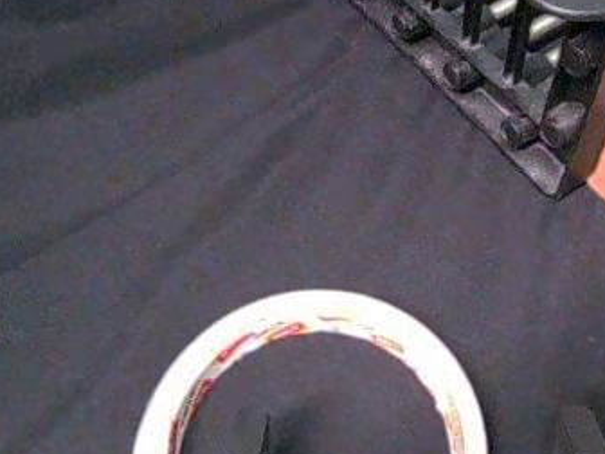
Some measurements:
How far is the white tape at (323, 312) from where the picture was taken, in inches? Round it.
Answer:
~8 inches
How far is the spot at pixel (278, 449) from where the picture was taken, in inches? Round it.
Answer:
~8 inches
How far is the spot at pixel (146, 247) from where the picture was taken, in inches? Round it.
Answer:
~9 inches
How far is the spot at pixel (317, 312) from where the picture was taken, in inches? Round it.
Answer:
~8 inches
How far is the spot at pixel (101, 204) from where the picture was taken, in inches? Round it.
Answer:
~10 inches
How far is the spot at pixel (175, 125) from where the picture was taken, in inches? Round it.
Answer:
~11 inches
